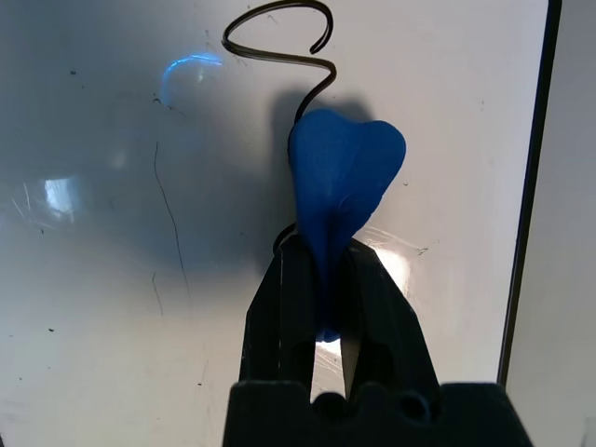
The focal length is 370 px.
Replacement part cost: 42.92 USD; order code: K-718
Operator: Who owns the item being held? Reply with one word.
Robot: Unknown
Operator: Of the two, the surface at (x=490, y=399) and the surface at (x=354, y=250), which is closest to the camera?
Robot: The surface at (x=490, y=399).
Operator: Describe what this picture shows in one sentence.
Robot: A black gripper holds a soft-looking blue object over a shiny, pale surface with a dark squiggle and some thin marks on it.
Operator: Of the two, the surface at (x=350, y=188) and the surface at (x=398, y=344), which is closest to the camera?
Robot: The surface at (x=398, y=344).
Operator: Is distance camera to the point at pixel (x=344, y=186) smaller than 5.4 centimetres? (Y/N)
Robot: N.
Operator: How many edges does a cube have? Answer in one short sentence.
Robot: A cube has 12 edges.
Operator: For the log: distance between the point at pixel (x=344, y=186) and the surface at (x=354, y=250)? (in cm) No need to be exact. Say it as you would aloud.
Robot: Two centimetres.
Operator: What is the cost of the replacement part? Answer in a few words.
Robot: 42.92 USD
